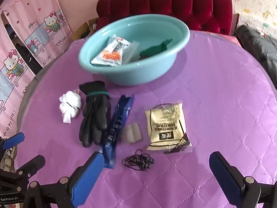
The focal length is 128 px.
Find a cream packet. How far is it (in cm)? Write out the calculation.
Pixel: (167, 126)
Opposite edges: (147, 127), (185, 126)
Apparent span = sqrt((185 - 147)^2 + (127 - 126)^2) = 38 px
Actual span: about 6.9 cm
Depth = focal length * actual span / apparent span = 128 * 6.9 / 38 = 23.2 cm
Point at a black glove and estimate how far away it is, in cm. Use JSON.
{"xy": [95, 117], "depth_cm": 23.4}
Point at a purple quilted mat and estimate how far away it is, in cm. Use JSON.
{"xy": [222, 117], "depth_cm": 23.0}
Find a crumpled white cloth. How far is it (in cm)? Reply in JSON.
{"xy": [69, 104], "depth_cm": 25.1}
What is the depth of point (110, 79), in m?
0.27
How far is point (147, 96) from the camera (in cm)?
27.9
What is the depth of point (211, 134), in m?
0.22
